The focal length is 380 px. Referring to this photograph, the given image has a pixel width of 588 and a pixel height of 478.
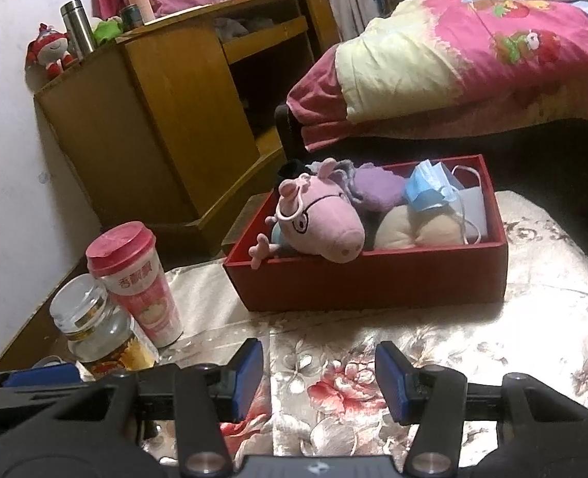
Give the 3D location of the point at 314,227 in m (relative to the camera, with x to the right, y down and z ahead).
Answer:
(0.017, -0.010, 0.324)

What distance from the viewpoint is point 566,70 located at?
0.390 m

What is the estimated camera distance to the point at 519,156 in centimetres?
50.4

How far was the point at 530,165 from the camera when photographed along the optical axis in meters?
0.505

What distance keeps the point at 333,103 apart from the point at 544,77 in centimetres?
32.5

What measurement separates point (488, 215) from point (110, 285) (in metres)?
0.389

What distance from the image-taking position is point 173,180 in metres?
0.890

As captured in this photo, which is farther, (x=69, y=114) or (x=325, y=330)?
(x=69, y=114)

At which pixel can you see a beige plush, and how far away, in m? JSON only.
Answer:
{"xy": [412, 223], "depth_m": 0.345}

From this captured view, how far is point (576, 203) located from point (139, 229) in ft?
2.088

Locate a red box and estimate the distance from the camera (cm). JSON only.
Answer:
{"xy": [366, 283], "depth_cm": 35.3}

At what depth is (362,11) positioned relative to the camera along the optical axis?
2.362 meters

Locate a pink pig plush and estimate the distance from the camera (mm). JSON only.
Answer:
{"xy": [325, 221], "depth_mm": 320}

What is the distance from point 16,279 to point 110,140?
0.475 metres

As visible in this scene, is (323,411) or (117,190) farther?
(117,190)

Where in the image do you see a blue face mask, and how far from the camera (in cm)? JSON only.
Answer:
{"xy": [427, 190], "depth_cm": 32.8}

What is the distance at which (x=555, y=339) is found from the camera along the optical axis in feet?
0.868

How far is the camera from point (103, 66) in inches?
29.23

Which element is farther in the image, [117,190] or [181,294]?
[117,190]

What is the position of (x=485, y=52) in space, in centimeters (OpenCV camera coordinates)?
(25.8, -26.2, 43.9)

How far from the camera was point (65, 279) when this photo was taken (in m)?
1.026
